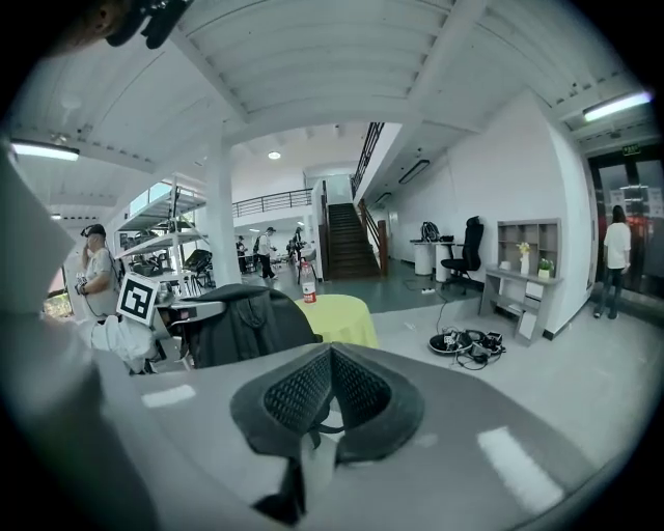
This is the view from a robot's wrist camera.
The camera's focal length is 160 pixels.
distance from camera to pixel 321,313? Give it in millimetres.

968 mm or so.

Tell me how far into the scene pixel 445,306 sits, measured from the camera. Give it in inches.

Estimated at 69.0 in.

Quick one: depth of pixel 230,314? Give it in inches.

10.4 in or so.

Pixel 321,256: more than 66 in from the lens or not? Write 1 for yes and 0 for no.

1

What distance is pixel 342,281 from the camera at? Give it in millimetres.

Roughly 3390 mm.

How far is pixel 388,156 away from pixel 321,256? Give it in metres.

roughly 2.415 m

